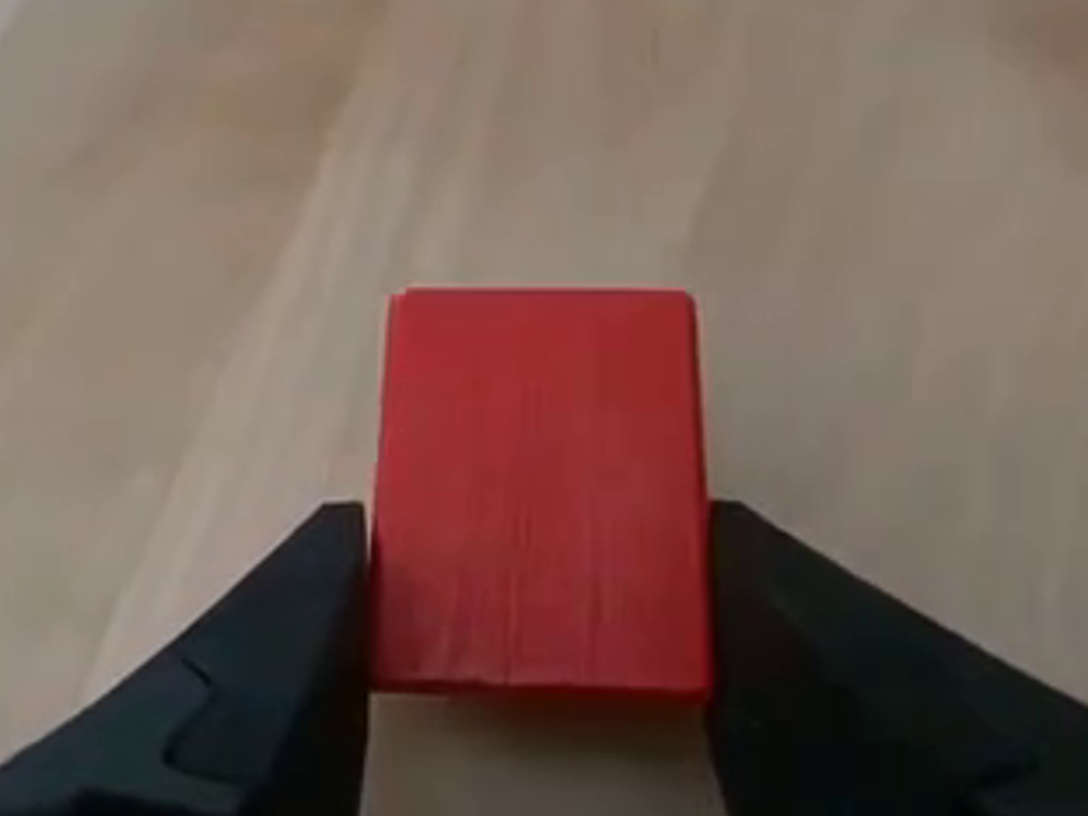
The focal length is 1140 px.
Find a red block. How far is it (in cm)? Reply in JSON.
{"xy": [540, 485], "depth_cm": 9.8}
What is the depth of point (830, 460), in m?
0.12
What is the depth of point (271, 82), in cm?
14.5
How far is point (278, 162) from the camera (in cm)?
14.0
